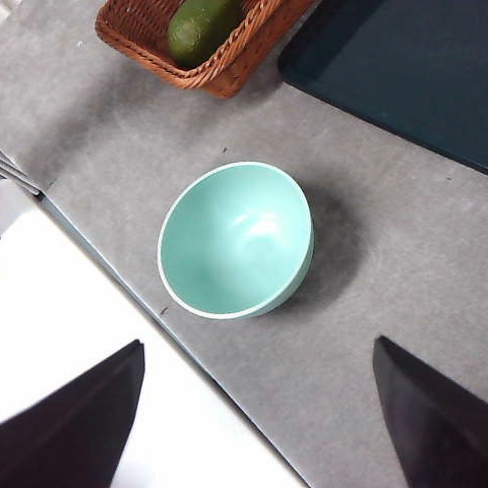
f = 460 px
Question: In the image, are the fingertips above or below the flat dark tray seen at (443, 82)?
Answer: Below.

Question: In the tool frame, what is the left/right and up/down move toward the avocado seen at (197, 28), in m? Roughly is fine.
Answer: 0.05 m left and 0.10 m up.

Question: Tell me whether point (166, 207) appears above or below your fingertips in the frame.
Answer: Above.

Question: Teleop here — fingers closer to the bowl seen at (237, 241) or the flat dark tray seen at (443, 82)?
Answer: The bowl.

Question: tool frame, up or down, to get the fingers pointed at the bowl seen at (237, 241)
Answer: Down.

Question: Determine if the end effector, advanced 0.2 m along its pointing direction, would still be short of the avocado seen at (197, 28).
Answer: Yes.

